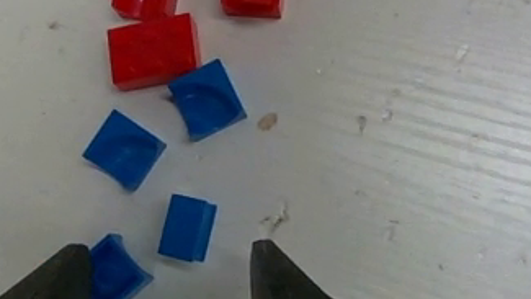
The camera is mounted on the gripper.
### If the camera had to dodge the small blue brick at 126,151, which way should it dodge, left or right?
right

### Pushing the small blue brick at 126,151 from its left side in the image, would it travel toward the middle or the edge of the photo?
the middle

